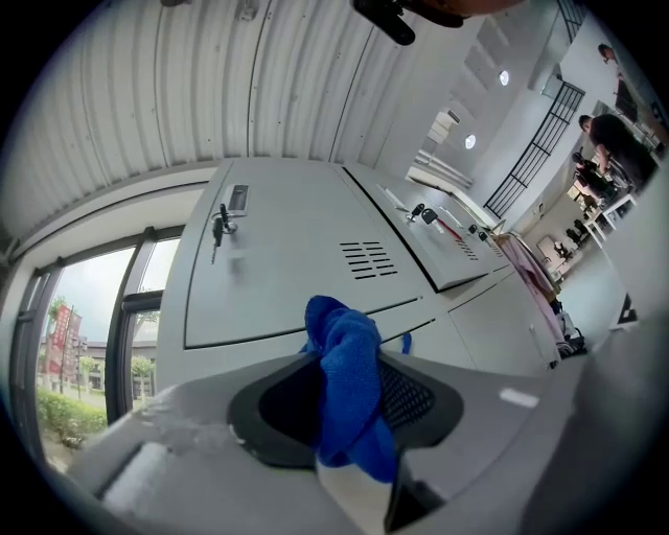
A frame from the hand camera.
Tell me the distance from the viewpoint to the point at 247,230. Answer in a sentence.
=> The point at 247,230 is at a depth of 7.2in.
Distance from camera: which is greater, the point at 387,288 or the point at 328,142? Answer in a sentence.
=> Of the point at 387,288 and the point at 328,142, the one farther from the camera is the point at 328,142.
Check: the point at 433,247 nearer than 4in to camera? Return a boolean.
=> false
Estimate the camera's range to the point at 305,129. Answer in a sentence.
=> The z-distance from the camera to the point at 305,129 is 39.5in.
